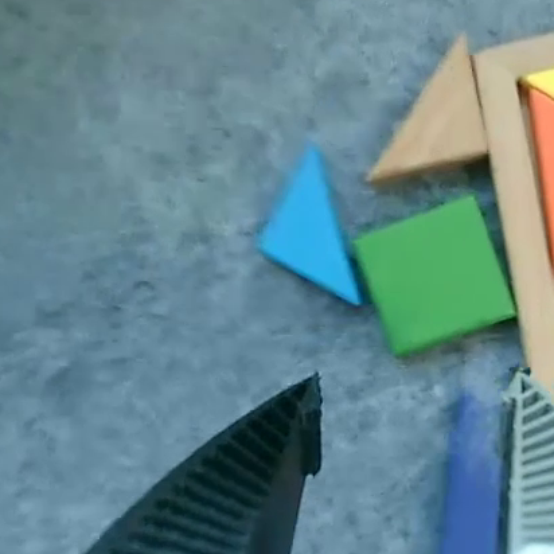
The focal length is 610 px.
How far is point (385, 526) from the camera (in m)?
0.18
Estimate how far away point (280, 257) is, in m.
0.17
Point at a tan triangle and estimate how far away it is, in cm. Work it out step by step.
Pixel: (440, 135)
Edge pixels: (412, 105), (486, 153)
Size in the image = √((486 − 412)² + (153 − 105)²) = 88 px
True size ≈ 2.4 cm
Distance = focal length × true size ÷ size in the image = 610 × 2.4 ÷ 88 = 16.6 cm
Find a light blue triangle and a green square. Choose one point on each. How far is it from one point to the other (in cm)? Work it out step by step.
Light blue triangle: pixel (301, 238), depth ≈ 17.3 cm
Green square: pixel (436, 283), depth ≈ 16.6 cm
Gap in the image plane ≈ 4.0 cm
Depth gap = 17.3 − 16.6 = 0.7 cm
Straight-line distance = √(gap in the image plane² + depth gap²) = √(4.0² + 0.7²) = 4.1 cm
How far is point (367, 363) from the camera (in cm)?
17.8
